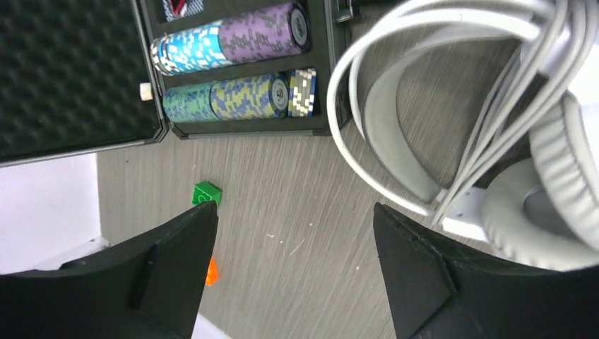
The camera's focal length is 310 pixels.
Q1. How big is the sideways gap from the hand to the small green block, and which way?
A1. left 119 mm

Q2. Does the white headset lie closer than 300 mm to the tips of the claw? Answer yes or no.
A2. yes

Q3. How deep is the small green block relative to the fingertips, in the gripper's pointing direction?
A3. 154 mm

